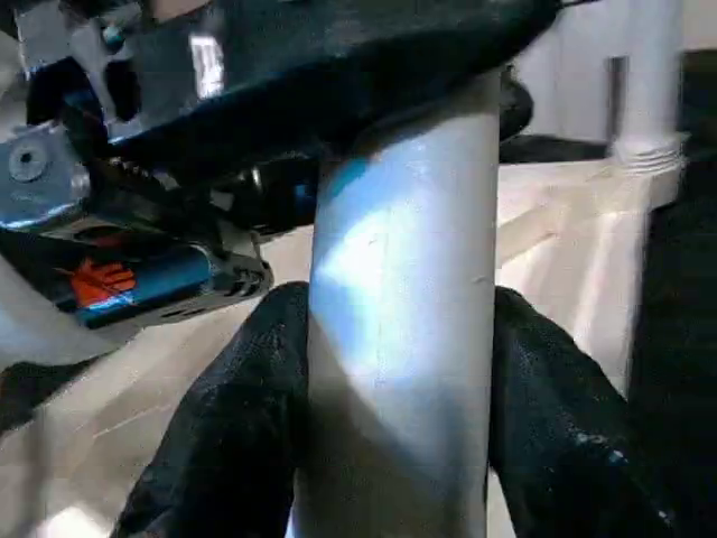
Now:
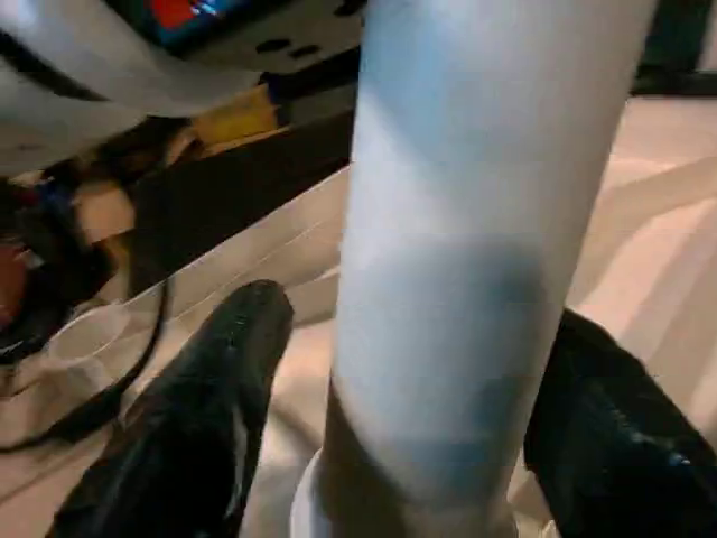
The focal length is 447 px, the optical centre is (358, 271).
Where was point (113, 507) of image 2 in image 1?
on the gripper
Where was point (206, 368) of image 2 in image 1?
on the gripper
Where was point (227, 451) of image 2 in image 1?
on the gripper
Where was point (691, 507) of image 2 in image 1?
on the gripper
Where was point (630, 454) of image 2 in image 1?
on the gripper
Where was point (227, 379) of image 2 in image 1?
on the gripper
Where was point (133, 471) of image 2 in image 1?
on the gripper
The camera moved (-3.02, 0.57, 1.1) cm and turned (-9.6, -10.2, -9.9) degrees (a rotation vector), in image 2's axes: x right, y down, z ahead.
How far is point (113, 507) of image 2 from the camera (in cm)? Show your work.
Match in image 1: it moves with the camera, so can't triangulate
Estimated depth ≈ 5.5 cm
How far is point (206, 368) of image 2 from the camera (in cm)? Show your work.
Match in image 1: it moves with the camera, so can't triangulate
Estimated depth ≈ 7.5 cm
